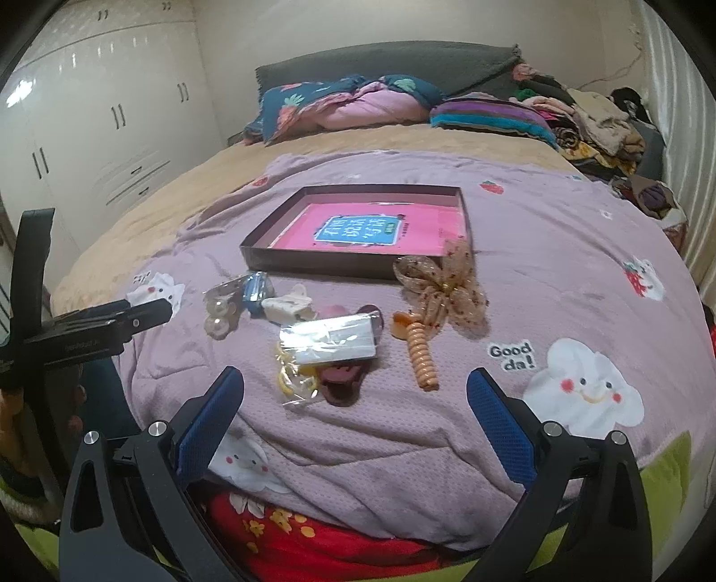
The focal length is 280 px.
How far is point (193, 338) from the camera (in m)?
0.30
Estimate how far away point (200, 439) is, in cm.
7.0
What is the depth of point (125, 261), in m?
0.53
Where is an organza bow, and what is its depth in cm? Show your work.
Position in the image: (448, 292)
Endpoints: (413, 302), (476, 280)
Size in pixels = sqrt((476 - 413)**2 + (302 - 280)**2) = 67 px
True size ~ 6.8 cm
Depth = focal length * true size / size in pixels = 280 * 6.8 / 67 = 28.4 cm
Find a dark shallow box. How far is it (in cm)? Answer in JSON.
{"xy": [339, 261], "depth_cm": 32.3}
